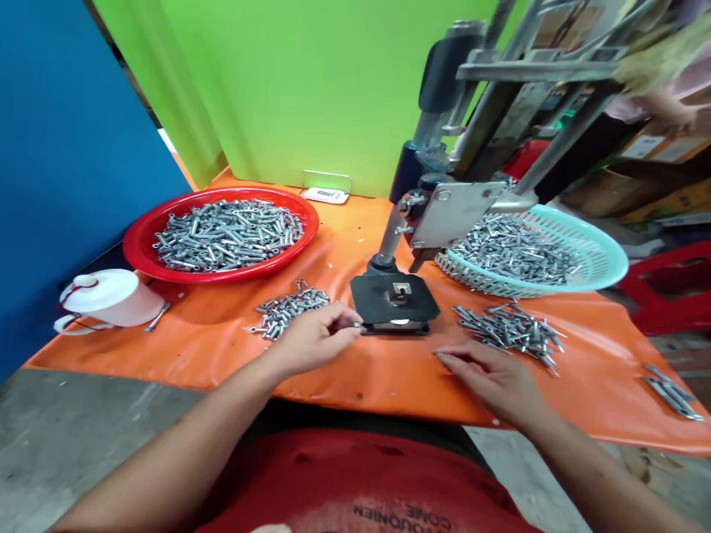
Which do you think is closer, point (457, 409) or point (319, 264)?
point (457, 409)

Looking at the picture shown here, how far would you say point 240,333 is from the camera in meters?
0.35

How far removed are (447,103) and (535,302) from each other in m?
0.45

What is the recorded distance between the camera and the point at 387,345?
0.37 m

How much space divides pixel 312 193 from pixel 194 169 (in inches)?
13.30

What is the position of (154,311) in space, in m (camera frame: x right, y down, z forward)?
(-0.329, 0.099, 0.339)

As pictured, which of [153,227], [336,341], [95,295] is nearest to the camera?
[336,341]

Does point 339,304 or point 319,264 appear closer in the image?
point 339,304

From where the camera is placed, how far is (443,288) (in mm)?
459

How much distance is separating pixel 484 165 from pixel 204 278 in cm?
36.9

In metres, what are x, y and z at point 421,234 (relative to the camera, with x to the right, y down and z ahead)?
(0.060, -0.041, 0.228)

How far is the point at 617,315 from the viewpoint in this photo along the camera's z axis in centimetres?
44.1

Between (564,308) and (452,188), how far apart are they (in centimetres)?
43.5

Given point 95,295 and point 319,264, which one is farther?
point 319,264

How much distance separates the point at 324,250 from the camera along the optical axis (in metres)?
0.50

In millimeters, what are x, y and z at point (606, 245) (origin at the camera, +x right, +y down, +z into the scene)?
(418, -47, 445)

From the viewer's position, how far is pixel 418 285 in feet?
1.39

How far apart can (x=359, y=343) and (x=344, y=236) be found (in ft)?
1.00

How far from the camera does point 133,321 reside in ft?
1.03

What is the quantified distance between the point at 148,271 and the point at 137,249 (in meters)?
0.07

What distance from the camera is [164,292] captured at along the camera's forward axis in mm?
394

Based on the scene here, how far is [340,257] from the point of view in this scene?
1.624 ft

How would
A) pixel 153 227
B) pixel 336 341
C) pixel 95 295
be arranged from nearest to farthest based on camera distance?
1. pixel 336 341
2. pixel 95 295
3. pixel 153 227
